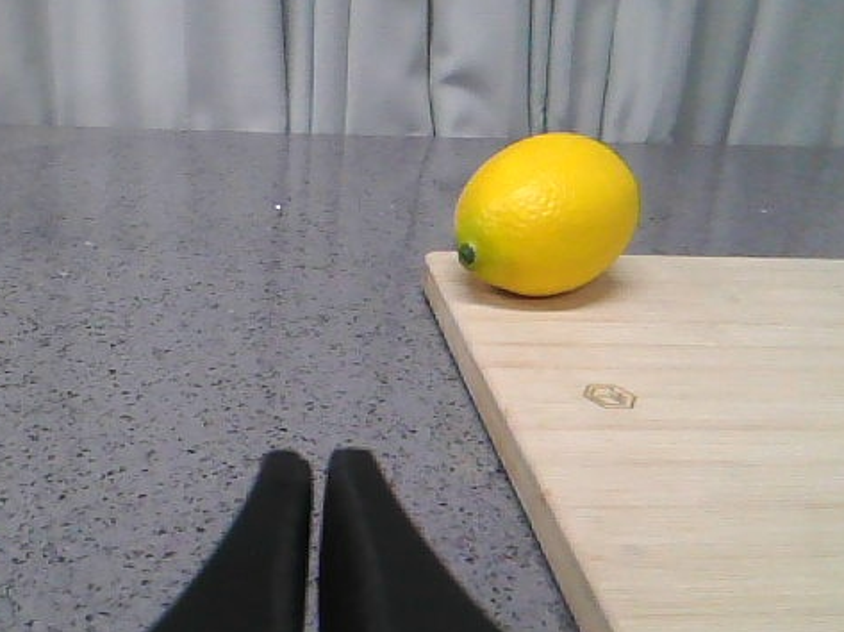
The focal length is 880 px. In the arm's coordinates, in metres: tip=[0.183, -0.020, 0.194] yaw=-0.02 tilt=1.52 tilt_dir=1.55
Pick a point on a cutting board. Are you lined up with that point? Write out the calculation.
Cutting board: at (712, 461)
Going straight down, the gripper lands: below the picture
Gap right in the picture ~ 0.126 m
Gap up in the picture ~ 0.128 m
Picture right, in the arm's axes = (cos(yaw), sin(yaw)) = (cos(-0.02), sin(-0.02)) = (1.000, -0.020)
Picture up, in the arm's axes = (-sin(yaw), cos(yaw)) = (0.020, 1.000)
Move = gap right * picture right + gap up * picture up = 0.126 * (1.000, -0.020) + 0.128 * (0.020, 1.000) = (0.129, 0.125) m
New position = tip + move = (0.183, -0.020) + (0.129, 0.125) = (0.312, 0.105) m
Distance to move = sqrt(0.129**2 + 0.125**2) = 0.180 m
Lined up (within 0.02 m)? 0.180 >= 0.02, so no
